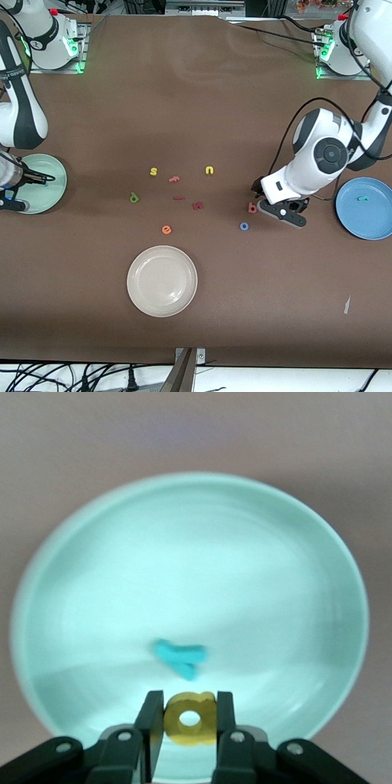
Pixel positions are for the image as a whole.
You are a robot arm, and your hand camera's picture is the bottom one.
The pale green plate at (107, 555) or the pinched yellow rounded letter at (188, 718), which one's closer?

pinched yellow rounded letter

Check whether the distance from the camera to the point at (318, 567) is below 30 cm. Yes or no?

yes

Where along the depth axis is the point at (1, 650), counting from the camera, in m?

0.211

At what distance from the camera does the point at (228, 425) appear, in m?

0.175

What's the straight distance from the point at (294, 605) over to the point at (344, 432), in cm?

10.3

